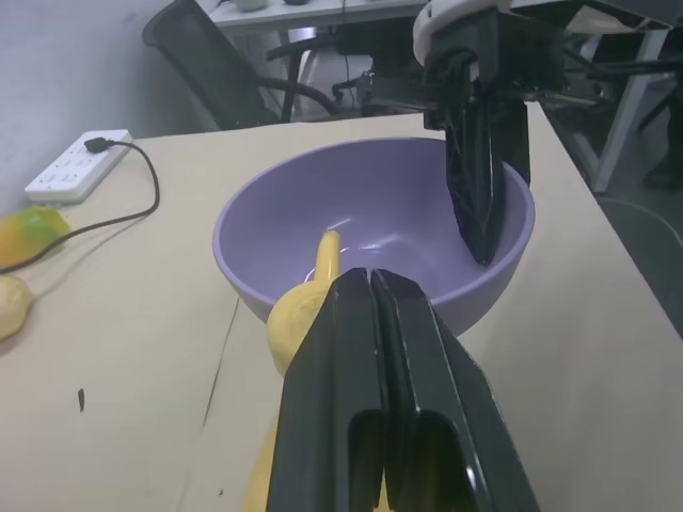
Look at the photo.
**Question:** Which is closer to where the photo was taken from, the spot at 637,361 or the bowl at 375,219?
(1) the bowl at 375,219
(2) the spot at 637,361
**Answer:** (1)

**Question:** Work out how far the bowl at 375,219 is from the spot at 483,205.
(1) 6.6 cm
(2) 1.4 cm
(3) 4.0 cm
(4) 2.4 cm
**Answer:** (1)

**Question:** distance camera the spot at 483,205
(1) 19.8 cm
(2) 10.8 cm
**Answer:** (1)

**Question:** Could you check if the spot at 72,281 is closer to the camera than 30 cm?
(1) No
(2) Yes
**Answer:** (1)

